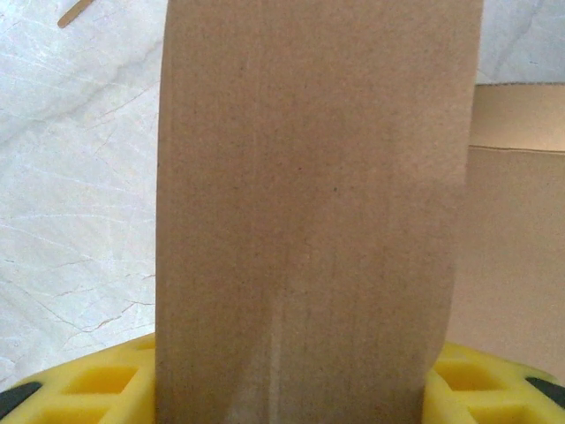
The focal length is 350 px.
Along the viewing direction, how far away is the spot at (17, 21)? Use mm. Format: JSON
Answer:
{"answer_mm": 189}
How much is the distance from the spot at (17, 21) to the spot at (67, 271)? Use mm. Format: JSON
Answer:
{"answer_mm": 142}
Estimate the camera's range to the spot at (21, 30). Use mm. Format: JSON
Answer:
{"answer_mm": 190}
